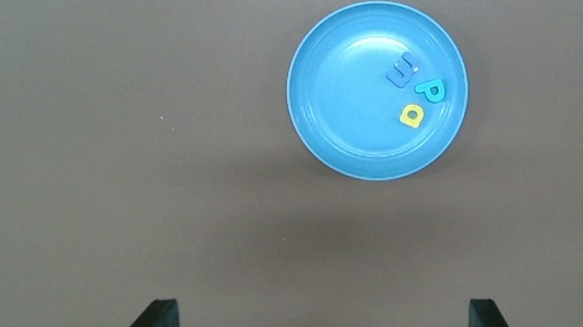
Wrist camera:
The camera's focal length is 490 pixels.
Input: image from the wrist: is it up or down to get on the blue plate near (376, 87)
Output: up
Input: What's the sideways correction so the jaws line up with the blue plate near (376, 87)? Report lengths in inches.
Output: 1.2 right
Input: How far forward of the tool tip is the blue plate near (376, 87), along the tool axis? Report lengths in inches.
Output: 15.6
